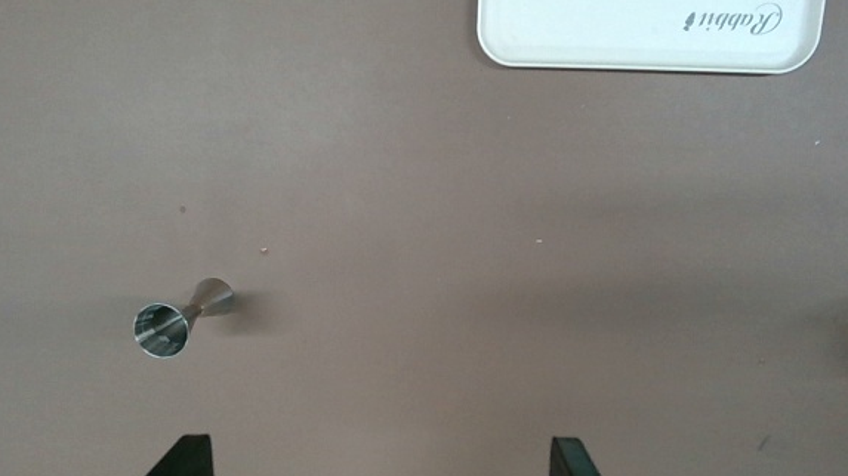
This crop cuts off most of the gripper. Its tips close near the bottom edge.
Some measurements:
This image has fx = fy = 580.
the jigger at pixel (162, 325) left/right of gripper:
left
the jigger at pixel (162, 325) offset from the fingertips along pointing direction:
324 mm
